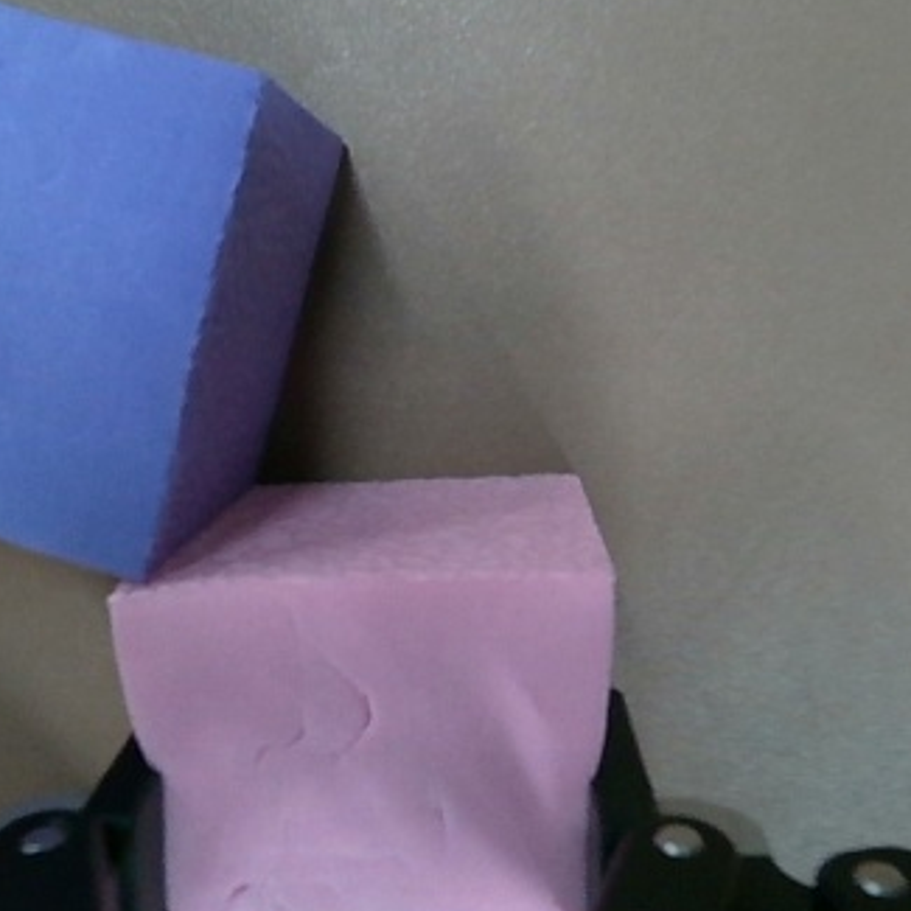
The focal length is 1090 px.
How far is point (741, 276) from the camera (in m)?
0.180
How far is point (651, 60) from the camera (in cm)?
17.7
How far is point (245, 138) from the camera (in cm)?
12.2
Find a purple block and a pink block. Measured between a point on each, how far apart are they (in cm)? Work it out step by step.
Purple block: pixel (9, 259), depth ≈ 12.4 cm
Pink block: pixel (365, 668), depth ≈ 12.8 cm
Difference in the image plane ≈ 6.3 cm
Depth difference = 12.8 − 12.4 = 0.4 cm
Straight-line distance = √(difference in the image plane² + depth difference²) = √(6.3² + 0.4²) = 6.3 cm
